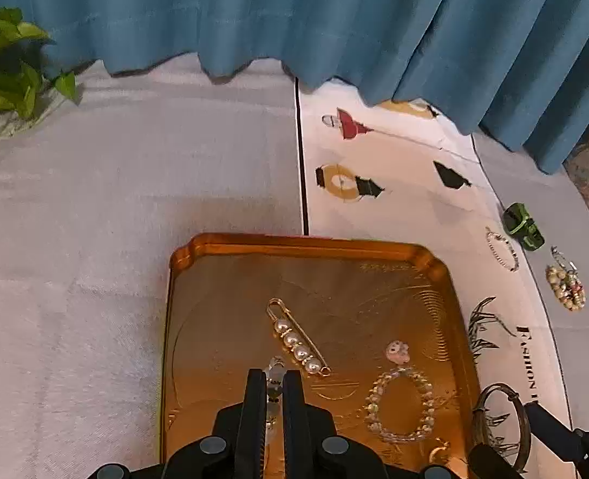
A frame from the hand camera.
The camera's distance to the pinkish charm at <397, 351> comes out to 25.5cm.
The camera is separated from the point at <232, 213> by 31.2cm.
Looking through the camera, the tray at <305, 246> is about 29.4cm away.
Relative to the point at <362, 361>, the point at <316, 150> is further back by 15.8cm.
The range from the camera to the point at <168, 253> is 27.1cm.
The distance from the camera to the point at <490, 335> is 28.7cm.
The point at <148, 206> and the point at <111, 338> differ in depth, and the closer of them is the point at <111, 338>.
